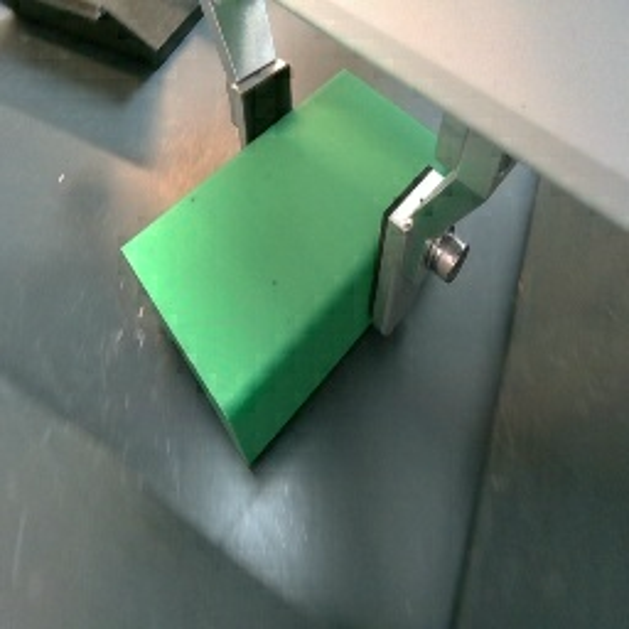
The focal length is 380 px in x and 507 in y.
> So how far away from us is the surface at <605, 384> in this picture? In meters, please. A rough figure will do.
0.10
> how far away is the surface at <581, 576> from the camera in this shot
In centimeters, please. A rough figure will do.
9
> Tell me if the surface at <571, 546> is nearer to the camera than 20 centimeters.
yes
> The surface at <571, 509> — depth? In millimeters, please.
93
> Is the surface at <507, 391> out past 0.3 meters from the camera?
no
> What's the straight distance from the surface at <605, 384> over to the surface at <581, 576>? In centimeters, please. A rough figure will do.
4
